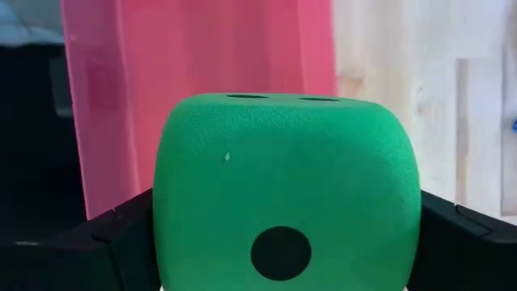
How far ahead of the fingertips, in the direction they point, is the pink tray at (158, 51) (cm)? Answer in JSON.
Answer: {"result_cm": 16.3}
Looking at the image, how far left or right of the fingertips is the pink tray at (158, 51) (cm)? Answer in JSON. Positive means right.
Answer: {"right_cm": -10.2}
